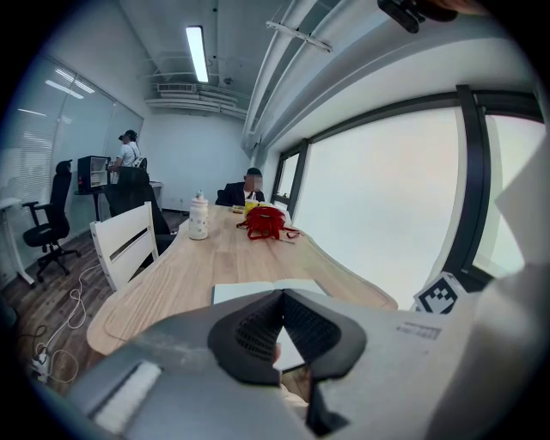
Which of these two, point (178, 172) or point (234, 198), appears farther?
point (178, 172)

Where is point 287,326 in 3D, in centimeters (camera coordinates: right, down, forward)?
(0.8, 8.7, 9.2)

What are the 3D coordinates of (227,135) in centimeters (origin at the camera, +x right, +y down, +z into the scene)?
(-125.4, -216.4, 272.9)

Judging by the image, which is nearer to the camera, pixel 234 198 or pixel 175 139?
pixel 234 198

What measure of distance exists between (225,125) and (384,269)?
12.728 ft

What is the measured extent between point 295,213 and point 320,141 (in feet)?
3.192

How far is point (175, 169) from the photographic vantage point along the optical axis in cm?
254.3

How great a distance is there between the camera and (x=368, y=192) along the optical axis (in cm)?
81.2

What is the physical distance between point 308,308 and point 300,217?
5.291 ft

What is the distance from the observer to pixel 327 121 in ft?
3.263

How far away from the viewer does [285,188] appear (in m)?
2.175

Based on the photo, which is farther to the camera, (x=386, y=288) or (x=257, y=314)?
(x=386, y=288)

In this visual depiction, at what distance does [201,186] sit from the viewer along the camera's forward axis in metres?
2.875

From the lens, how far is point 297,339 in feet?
0.258

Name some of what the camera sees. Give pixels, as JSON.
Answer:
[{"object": "ceiling tube lamp", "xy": [198, 53]}]

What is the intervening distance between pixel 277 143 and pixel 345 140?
118.1 centimetres

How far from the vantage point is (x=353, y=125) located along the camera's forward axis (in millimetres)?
871

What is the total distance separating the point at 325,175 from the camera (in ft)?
4.155
